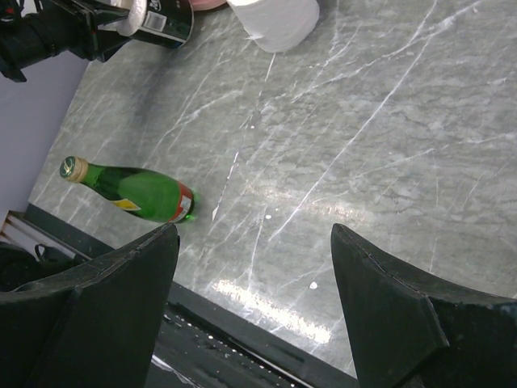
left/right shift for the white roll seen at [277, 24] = Right by 20 mm
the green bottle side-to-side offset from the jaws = Left by 146 mm
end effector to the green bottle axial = 177 mm
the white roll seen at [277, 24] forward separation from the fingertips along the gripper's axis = 383 mm
